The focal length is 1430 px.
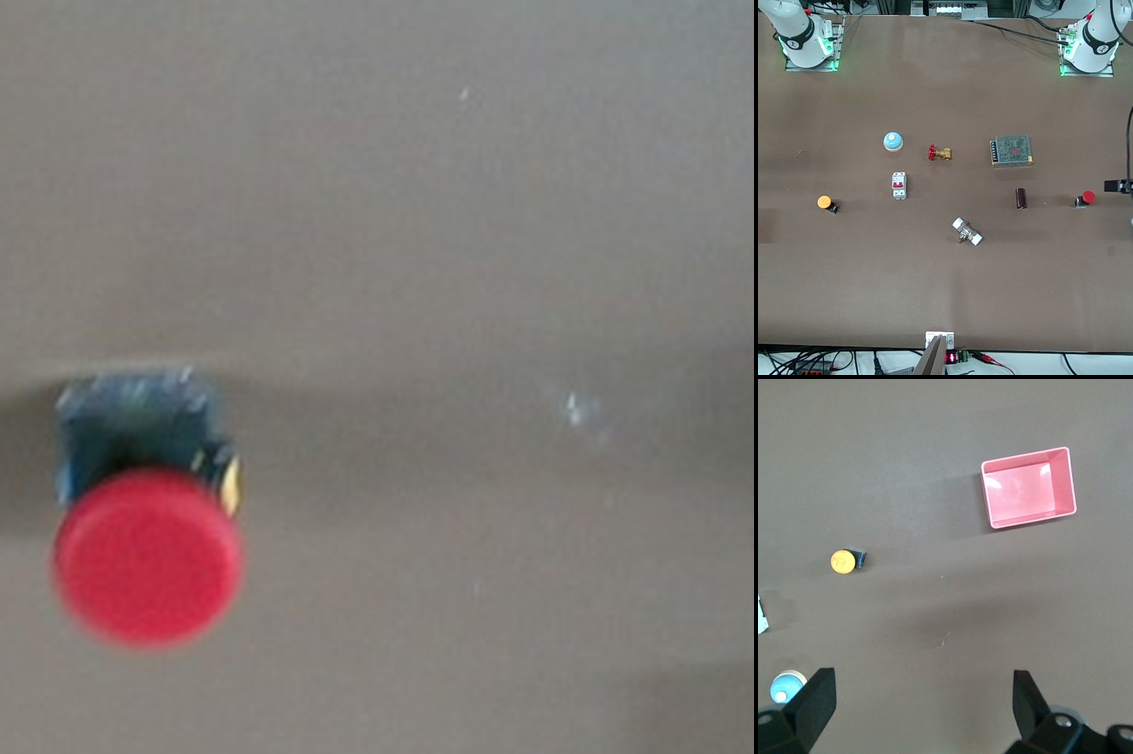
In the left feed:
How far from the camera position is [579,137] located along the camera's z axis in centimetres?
35.2

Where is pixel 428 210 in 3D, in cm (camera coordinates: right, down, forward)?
(1.1, -3.9, 35.0)

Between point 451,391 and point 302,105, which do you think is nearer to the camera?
point 302,105

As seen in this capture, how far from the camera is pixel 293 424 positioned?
1.187 feet

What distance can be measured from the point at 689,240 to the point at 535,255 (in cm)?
3.9

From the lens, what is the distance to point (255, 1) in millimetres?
323

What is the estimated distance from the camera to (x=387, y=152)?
34.3 cm

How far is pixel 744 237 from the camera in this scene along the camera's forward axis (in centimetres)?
37.2

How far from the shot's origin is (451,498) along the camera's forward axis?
14.93 inches

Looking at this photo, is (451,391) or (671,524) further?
(671,524)

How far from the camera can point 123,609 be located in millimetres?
288

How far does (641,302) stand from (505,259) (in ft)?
0.124

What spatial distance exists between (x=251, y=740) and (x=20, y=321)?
0.138 metres

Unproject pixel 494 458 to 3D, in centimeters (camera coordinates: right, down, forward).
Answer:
(2.9, 2.1, 37.8)

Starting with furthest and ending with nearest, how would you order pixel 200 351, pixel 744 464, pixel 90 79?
pixel 744 464, pixel 200 351, pixel 90 79

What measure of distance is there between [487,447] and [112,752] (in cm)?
13.2

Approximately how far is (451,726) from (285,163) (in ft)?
0.551

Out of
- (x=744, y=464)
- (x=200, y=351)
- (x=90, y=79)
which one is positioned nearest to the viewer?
(x=90, y=79)

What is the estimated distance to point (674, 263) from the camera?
370 mm

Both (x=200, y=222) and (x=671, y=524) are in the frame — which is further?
(x=671, y=524)

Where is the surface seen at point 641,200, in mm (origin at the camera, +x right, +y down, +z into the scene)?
(62, -42, 362)

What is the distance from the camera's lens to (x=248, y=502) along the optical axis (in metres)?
0.367

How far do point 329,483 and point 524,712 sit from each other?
0.094 metres
